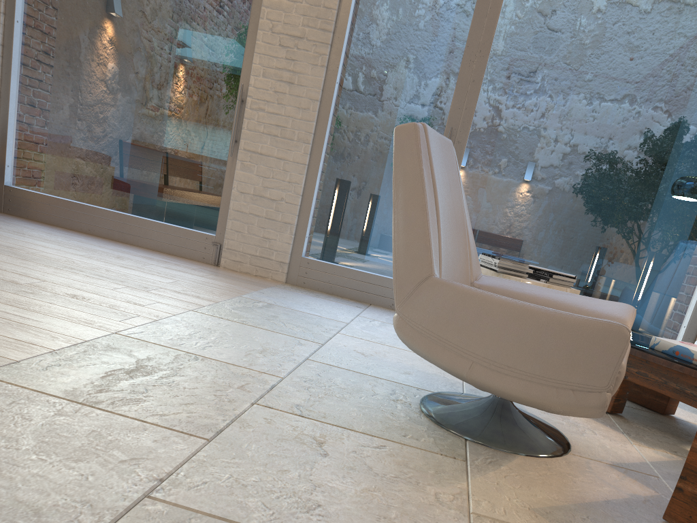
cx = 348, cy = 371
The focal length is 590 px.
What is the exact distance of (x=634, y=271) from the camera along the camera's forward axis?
4.23 m

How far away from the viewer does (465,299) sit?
5.98 ft

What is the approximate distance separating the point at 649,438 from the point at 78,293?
2678 millimetres

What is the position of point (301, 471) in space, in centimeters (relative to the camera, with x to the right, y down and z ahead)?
(-12, 25, 151)

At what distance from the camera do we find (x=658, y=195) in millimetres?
4091

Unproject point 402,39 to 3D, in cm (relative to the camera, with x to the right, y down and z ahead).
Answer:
(38, -233, 415)

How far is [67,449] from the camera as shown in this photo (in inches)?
53.4

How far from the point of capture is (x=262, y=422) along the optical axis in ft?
5.82

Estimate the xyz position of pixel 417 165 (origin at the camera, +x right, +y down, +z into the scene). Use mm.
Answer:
(233, -697, 1998)

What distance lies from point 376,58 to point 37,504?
4.03m

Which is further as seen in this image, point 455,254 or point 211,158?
point 211,158

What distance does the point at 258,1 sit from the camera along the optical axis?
13.8 ft

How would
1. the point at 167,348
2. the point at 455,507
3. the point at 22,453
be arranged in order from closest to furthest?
the point at 22,453 < the point at 455,507 < the point at 167,348

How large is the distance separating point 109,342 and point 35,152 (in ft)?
11.6

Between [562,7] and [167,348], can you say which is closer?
[167,348]

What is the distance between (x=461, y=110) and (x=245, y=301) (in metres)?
2.06

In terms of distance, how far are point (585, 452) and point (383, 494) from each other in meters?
1.04

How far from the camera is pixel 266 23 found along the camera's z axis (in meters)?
4.19

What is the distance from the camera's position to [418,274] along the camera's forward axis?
1.98 m

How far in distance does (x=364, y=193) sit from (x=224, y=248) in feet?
3.80

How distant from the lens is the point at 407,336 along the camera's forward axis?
1.97 m

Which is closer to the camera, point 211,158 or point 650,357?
point 650,357

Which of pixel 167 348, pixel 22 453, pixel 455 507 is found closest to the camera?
pixel 22 453
